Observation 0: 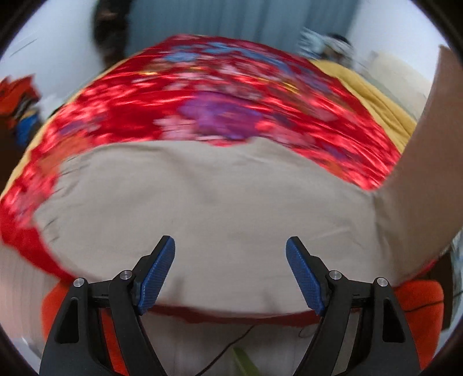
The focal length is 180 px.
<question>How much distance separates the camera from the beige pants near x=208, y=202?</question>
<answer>About 22.7 cm.</answer>
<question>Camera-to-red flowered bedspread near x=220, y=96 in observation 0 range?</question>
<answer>About 39.9 cm.</answer>
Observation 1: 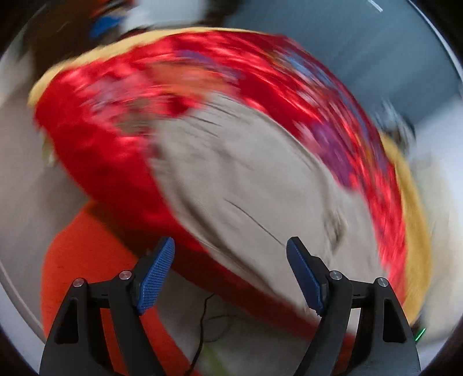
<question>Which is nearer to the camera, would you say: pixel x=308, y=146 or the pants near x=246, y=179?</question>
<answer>The pants near x=246, y=179.</answer>
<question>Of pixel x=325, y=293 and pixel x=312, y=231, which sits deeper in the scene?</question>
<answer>Pixel x=312, y=231.</answer>
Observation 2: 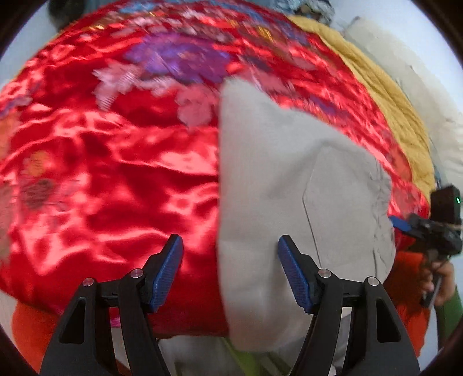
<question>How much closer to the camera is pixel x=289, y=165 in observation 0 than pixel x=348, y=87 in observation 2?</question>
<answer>14.4 cm.</answer>
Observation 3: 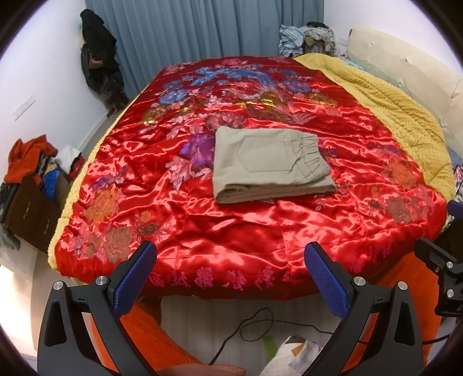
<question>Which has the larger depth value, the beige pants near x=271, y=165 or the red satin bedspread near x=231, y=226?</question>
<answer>The beige pants.</answer>
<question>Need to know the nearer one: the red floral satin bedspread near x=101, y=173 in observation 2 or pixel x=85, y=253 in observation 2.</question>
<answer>Pixel x=85, y=253 in observation 2.</answer>
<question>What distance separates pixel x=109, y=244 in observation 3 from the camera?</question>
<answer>About 33.2 cm.</answer>
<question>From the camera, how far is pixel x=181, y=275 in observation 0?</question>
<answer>About 17.0 cm.</answer>
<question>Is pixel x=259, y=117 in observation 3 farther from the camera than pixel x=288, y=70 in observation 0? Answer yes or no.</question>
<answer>No.</answer>
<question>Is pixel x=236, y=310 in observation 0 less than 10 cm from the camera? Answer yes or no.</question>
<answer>No.</answer>
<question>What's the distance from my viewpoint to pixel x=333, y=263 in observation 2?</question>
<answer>About 13.8 cm.</answer>
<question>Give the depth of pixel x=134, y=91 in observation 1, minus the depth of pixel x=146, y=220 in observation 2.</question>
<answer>6.3 cm.</answer>
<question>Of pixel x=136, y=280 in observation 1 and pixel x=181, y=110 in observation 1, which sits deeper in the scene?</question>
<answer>Pixel x=181, y=110 in observation 1.</answer>
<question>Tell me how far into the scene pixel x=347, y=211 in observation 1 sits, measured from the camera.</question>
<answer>About 28.3 cm.</answer>
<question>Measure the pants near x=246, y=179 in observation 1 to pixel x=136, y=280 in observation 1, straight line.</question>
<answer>About 14.0 cm.</answer>
